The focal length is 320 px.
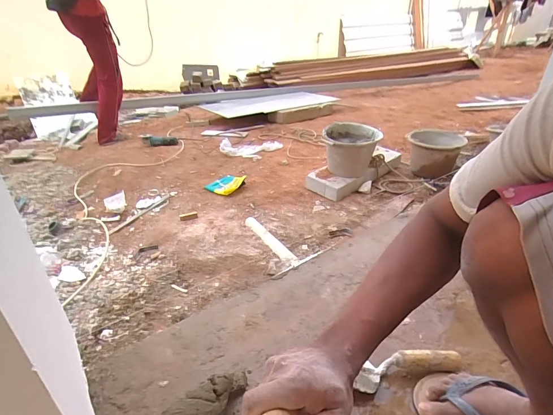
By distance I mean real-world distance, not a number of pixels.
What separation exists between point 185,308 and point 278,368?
766 millimetres

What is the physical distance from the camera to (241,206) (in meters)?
1.541

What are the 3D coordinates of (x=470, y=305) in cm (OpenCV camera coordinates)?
(44.0, 22.1, 73.8)

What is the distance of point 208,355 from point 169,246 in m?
0.777

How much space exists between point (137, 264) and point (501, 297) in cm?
123.2

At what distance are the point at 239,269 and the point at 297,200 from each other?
1.914 feet

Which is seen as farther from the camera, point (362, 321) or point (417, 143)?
point (417, 143)

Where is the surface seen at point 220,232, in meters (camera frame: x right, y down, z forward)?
(-0.233, 0.104, 1.343)

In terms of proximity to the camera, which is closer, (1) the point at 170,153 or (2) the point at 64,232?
(2) the point at 64,232

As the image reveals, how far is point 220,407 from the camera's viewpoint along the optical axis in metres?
0.515

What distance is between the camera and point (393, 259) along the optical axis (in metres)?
0.400

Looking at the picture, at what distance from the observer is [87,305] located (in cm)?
108.1

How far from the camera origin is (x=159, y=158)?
215.2cm

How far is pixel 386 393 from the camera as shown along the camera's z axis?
1.880 ft

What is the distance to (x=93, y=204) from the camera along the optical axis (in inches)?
69.82

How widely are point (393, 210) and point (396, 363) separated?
94.1 cm

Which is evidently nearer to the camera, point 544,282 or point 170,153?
point 544,282

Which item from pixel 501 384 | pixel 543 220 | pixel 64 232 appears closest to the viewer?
pixel 543 220

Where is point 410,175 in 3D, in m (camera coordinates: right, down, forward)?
(0.757, -0.180, 1.831)

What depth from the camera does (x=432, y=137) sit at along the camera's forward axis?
1812mm

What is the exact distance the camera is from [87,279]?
1.212m

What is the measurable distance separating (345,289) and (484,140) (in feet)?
6.789

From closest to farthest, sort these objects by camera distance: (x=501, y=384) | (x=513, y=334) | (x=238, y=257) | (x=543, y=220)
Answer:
(x=543, y=220)
(x=513, y=334)
(x=501, y=384)
(x=238, y=257)
